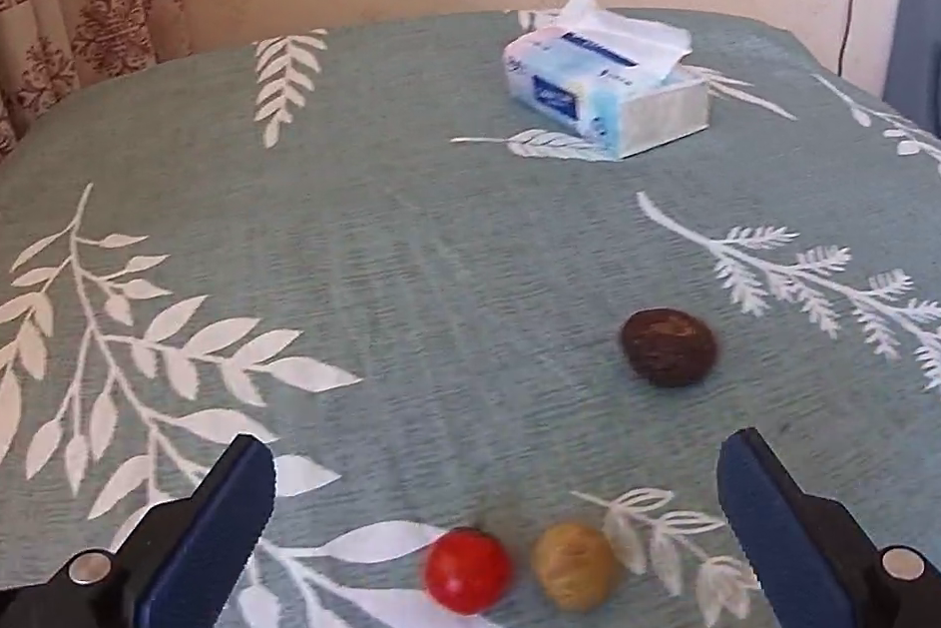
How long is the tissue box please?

Approximately 15.0 centimeters.

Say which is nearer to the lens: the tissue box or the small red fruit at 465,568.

Going with the small red fruit.

